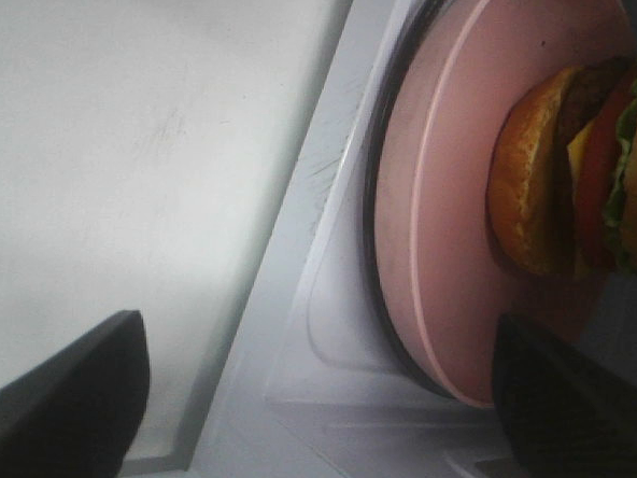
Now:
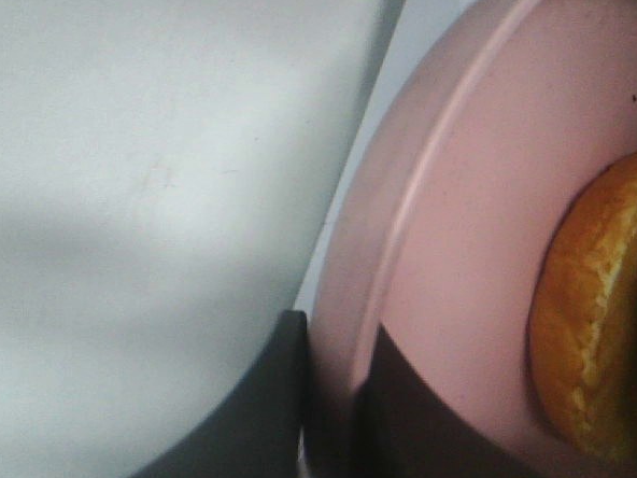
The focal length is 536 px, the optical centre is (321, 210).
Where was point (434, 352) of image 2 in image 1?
[386, 233]
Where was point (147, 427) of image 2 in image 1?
[166, 321]
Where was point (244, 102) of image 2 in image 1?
[234, 69]
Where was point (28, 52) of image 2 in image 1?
[83, 25]
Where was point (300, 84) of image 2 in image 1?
[274, 56]
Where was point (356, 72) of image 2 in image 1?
[314, 48]
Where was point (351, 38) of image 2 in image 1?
[310, 21]
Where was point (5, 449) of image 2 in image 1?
[65, 333]
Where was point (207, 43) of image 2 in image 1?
[207, 22]
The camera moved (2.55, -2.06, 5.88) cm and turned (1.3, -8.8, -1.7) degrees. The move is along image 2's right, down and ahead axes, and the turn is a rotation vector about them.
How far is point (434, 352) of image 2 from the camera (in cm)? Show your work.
In image 1: (386, 233)
Lens distortion: small
With the camera's turn undone = (386, 233) rotated by (-1.3, 8.8, 1.7) degrees = (471, 249)
Shift in y = 249 − 352 = -103 px
Pixels from centre = 249 − 210 = 39 px
Depth = (focal length × move down − pixels from centre × move ahead) ÷ shift = (536 × (-2.06) − 39 × 5.88) ÷ (-103) = (-1104.16 − 229.32) ÷ (-103) = -1333.48 ÷ (-103) = 12.9 cm
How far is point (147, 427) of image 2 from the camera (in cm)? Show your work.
In image 1: (166, 321)
Lens distortion: small
With the camera's turn undone = (166, 321) rotated by (-1.3, 8.8, 1.7) degrees = (248, 327)
Shift in x = 248 − 147 = 101 px
Pixels from centre = 248 − 321 = -73 px
Depth = (focal length × move right − pixels from centre × move ahead) ÷ shift = (536 × 2.55 − (-73) × 5.88) ÷ 101 = (1366.8 − (-429.24)) ÷ 101 = 1796.04 ÷ 101 = 17.8 cm
